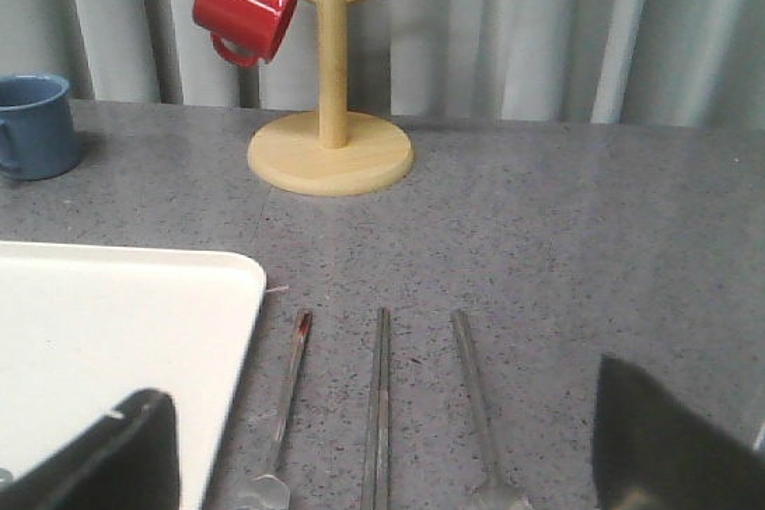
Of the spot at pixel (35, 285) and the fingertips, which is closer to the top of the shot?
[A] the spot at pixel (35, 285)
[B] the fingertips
A
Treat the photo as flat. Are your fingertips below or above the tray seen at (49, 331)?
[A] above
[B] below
B
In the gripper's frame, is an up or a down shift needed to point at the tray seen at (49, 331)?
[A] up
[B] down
B
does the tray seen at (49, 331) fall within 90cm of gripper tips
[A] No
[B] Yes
B
